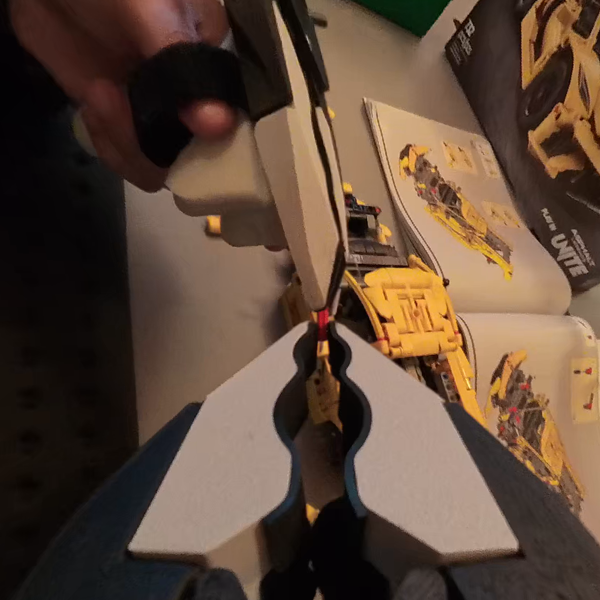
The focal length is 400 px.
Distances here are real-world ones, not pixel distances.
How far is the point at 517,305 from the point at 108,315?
0.359 m

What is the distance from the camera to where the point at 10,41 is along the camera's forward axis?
0.233 metres

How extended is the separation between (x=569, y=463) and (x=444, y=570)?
384mm

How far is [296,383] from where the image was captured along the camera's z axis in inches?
3.94

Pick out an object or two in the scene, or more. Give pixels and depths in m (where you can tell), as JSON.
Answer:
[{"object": "model", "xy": [407, 310], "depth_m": 0.259}, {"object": "red pin", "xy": [322, 319]}, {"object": "booklet", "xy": [469, 223], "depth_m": 0.434}]

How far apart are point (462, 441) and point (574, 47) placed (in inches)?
21.79

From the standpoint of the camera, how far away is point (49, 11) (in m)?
0.201

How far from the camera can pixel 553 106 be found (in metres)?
0.481

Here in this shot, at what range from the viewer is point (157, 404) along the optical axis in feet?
0.772

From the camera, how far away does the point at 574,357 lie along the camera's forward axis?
1.207 ft

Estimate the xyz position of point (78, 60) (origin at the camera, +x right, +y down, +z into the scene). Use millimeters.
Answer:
(-93, -97, 199)

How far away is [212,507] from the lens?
6.6 centimetres

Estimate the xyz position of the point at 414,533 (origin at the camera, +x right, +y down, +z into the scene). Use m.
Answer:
(0.019, 0.040, 0.059)

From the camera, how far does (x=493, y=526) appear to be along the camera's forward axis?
0.059 meters
